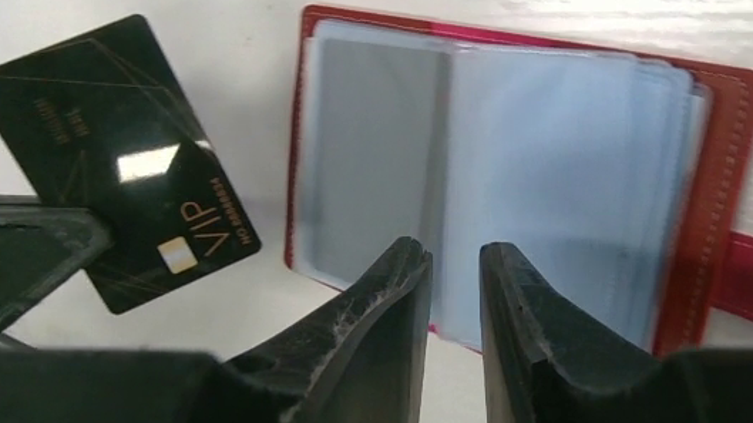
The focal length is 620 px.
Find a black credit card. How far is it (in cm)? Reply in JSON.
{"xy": [84, 103], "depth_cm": 18.6}
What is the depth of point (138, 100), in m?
0.190
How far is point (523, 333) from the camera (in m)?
0.086
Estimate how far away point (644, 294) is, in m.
0.165
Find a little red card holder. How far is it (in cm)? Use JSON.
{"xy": [403, 130], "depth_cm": 19.9}
